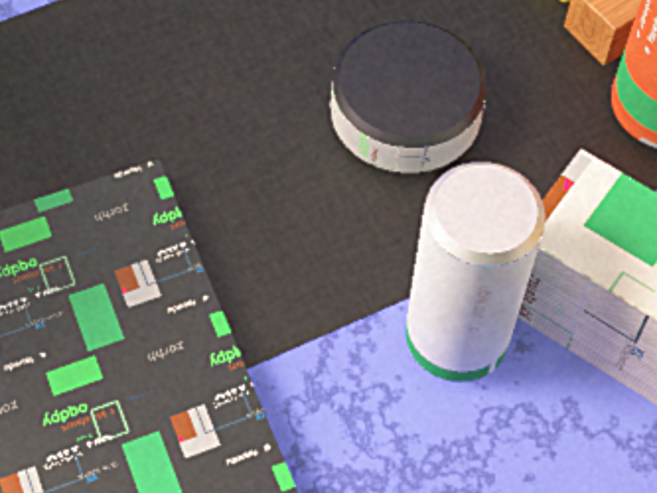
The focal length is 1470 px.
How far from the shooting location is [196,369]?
73.7 centimetres

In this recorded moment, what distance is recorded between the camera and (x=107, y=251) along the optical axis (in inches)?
30.20

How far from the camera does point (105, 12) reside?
0.87 meters

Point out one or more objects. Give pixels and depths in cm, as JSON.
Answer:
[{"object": "cube", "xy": [604, 12], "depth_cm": 83.4}, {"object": "can", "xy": [472, 269], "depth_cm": 65.2}]

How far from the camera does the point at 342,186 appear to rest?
0.82 meters
